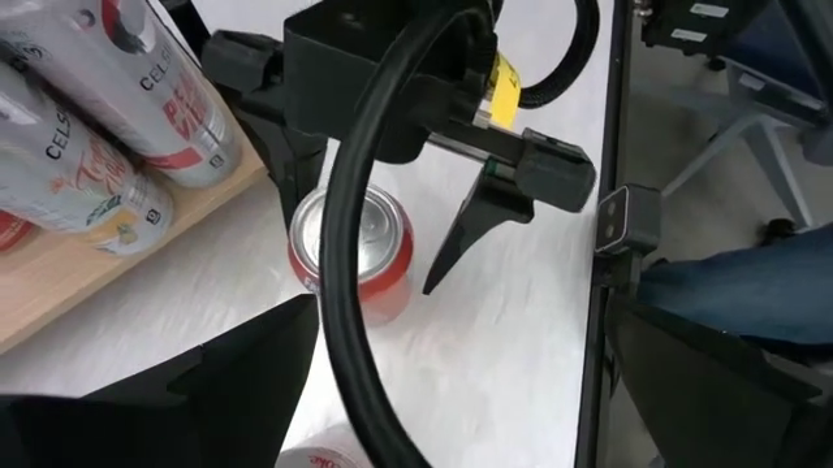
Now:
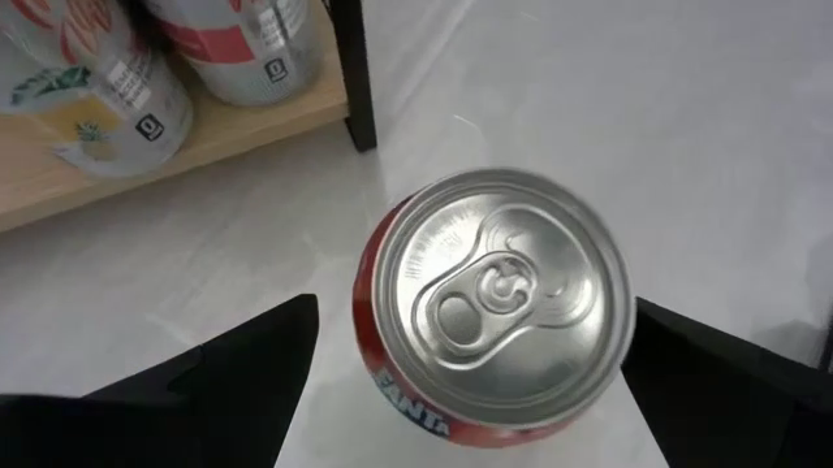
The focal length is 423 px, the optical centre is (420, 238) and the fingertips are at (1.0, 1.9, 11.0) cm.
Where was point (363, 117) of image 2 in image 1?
[273, 171]
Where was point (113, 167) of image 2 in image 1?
[136, 245]
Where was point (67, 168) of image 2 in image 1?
[106, 254]
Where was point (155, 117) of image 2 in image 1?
[154, 210]
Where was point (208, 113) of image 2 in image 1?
[181, 198]
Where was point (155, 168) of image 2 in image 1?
[159, 239]
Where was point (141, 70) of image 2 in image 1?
[142, 186]
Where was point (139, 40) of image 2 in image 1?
[136, 170]
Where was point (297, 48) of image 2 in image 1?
[225, 143]
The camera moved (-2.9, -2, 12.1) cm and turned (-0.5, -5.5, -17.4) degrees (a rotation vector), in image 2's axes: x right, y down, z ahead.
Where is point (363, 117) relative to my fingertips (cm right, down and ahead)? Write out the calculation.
Match in image 1: (273, 171)
Lens distortion: small, but there's too little parallax to triangulate reliably
Estimated depth ≈ 20.2 cm
Right of the camera = (x − centre x) × depth ÷ focal length = (363 − 420) × 20.2 ÷ 423 = -2.7 cm
Down from the camera = (y − centre y) × depth ÷ focal length = (117 − 238) × 20.2 ÷ 423 = -5.8 cm
From the fingertips = (right, down, depth) − fingertips = (-2.7, -5.8, 20.2) − (1.0, 1.9, 11.0) = (-3.7, -7.7, 9.2) cm
Would closing now pinch that exact spot? no
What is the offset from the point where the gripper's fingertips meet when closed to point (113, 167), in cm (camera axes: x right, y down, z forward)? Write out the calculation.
Match in image 1: (136, 245)
Lens distortion: small
Corrected for the turn = (136, 245) rotated by (0.5, 5.5, 17.4) degrees = (201, 166)
Shift in x = 201 − 113 = 88 px
Pixels from centre = 201 − 420 = -219 px
Depth = (focal length × move right − pixels from centre × move ahead) ÷ shift = (423 × (-2.9) − (-219) × 12.1) ÷ 88 = (-1226.7 − (-2649.9)) ÷ 88 = 1423.2 ÷ 88 = 16.2 cm
Right of the camera ≈ -11.9 cm
Down from the camera ≈ -2.8 cm
From the fingertips = (right, down, depth) − fingertips = (-11.9, -2.8, 16.2) − (1.0, 1.9, 11.0) = (-12.9, -4.7, 5.2) cm
Would closing now pinch that exact spot? no
